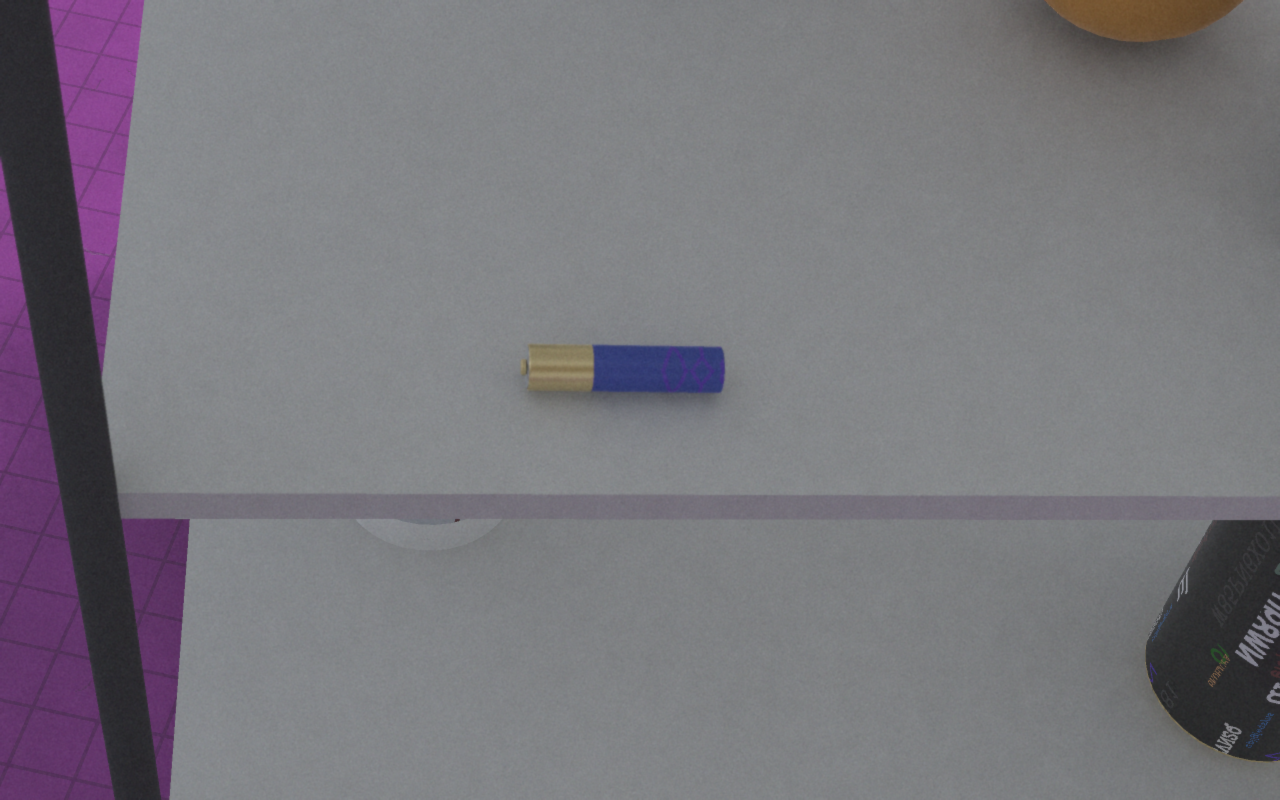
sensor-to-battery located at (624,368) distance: 0.45 m
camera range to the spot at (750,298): 0.48 m
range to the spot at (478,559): 0.68 m
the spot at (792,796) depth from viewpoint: 0.64 m
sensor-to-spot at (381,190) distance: 0.49 m
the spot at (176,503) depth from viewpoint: 0.43 m
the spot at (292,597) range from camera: 0.66 m
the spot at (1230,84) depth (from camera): 0.55 m
